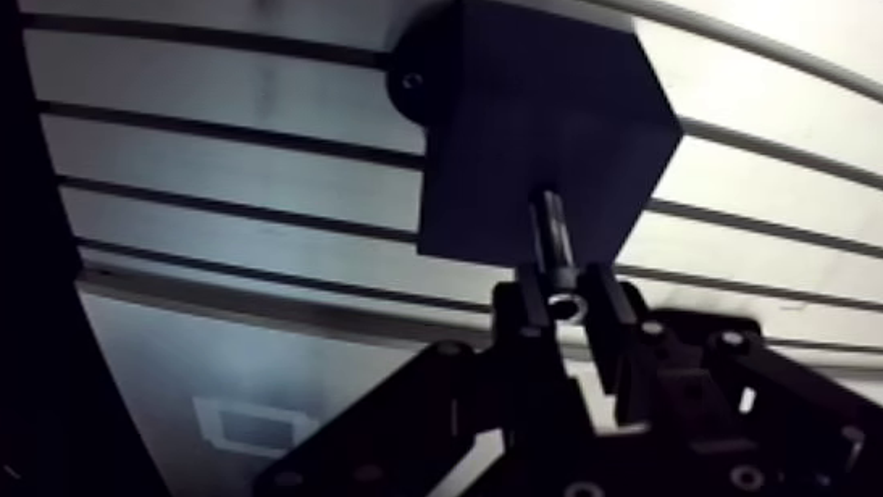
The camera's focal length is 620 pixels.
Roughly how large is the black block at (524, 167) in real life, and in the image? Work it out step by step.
Physical size ≈ 9.6 cm
Edges: (510, 266), (547, 14)
Size in the image = √((547 - 510)² + (266 - 14)²) = 255 px
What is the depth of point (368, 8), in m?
0.23
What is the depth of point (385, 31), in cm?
23.8
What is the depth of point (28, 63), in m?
0.24
